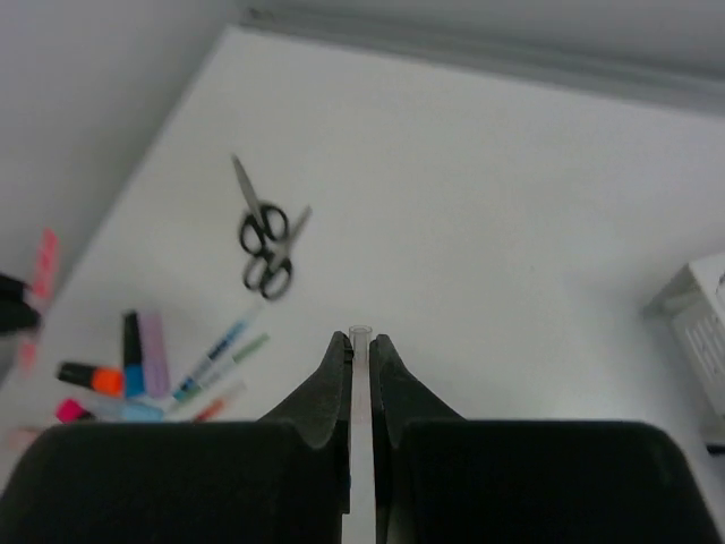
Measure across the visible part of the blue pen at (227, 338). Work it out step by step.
Actual span ≈ 13.7 cm
Edges: (176, 398), (257, 305)
Span in pixels = √((257 - 176)² + (398 - 305)²) = 123 px
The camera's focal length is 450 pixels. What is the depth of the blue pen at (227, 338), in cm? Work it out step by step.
Distance from the camera = focal length · actual span / span in pixels = 450 · 13.7 / 123 = 50.1 cm
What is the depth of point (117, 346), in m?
0.546
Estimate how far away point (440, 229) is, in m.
0.459
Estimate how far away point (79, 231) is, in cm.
69.2
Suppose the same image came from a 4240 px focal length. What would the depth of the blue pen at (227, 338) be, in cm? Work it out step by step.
Distance from the camera = focal length · actual span / span in pixels = 4240 · 13.7 / 123 = 472.3 cm
